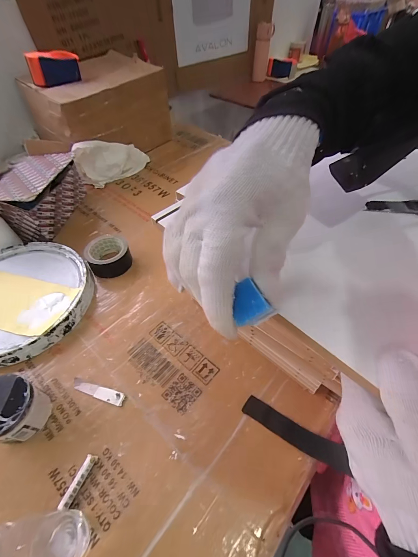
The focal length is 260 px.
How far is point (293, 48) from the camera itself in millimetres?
1292

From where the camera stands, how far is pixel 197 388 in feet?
1.443

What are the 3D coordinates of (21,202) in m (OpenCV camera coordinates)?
(-0.405, -0.165, 0.558)

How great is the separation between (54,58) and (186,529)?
106.0 cm

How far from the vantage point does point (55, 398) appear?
0.428m

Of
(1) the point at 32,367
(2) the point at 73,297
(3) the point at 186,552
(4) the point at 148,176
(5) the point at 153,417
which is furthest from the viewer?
(4) the point at 148,176

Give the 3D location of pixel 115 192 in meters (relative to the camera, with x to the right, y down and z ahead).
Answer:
(-0.281, -0.258, 0.779)

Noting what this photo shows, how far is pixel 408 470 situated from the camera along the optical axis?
138mm

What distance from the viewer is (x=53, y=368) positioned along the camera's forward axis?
18.02 inches

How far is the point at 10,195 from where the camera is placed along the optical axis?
0.565 meters

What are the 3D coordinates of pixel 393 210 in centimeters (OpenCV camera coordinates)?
(19.1, -7.0, 26.7)

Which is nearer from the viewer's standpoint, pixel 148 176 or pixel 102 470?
pixel 102 470

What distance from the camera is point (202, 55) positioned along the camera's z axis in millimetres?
1104

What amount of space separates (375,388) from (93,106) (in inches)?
35.17

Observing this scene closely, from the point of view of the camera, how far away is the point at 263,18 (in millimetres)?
1095

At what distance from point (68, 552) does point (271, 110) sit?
0.497m

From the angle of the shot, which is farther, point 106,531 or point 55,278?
point 55,278

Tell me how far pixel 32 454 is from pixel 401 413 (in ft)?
1.542

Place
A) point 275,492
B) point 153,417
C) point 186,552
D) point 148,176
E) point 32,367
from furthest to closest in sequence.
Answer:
1. point 148,176
2. point 32,367
3. point 153,417
4. point 275,492
5. point 186,552

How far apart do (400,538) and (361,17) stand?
207.8 cm

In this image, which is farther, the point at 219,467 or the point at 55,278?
the point at 55,278

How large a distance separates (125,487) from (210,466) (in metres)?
0.120

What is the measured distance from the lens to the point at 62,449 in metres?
0.384
